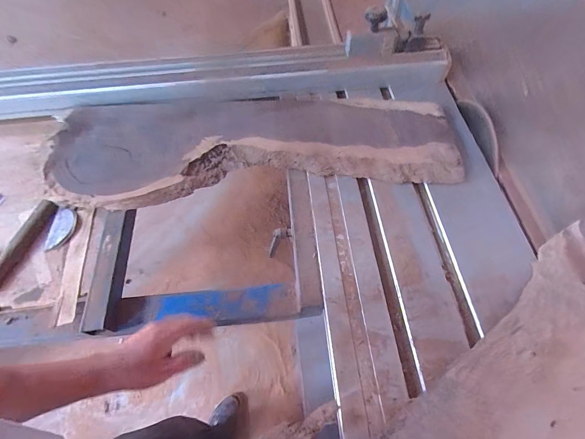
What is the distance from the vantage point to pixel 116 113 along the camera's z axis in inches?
27.91

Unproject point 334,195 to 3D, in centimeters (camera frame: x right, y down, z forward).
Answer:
(8.3, -4.7, 60.6)

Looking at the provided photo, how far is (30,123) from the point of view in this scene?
74.5 cm

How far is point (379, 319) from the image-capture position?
0.487m

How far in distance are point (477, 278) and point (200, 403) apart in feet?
3.497

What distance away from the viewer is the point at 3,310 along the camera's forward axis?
54.4 cm

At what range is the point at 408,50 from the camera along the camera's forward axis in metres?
0.720

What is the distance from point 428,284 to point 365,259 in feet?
0.360

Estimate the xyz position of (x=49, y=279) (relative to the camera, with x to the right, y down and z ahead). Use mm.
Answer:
(-442, 109, 562)

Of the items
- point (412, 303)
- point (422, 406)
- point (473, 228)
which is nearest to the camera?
point (422, 406)

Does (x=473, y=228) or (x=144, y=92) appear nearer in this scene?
(x=473, y=228)

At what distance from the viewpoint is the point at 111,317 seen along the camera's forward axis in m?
0.524

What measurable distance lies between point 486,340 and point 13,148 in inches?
41.10

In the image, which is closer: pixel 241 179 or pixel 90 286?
pixel 90 286

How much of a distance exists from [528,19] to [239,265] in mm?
1348

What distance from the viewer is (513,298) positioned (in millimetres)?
497

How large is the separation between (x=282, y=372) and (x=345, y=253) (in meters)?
0.854

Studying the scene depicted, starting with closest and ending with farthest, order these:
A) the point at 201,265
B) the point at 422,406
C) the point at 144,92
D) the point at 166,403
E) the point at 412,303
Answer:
the point at 422,406 < the point at 412,303 < the point at 144,92 < the point at 166,403 < the point at 201,265

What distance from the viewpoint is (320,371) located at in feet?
2.030

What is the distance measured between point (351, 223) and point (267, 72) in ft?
1.365

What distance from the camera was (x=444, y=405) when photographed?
0.407 metres

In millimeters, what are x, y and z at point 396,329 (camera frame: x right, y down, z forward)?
(164, 174, 486)

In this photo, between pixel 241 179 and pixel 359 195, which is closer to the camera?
pixel 359 195
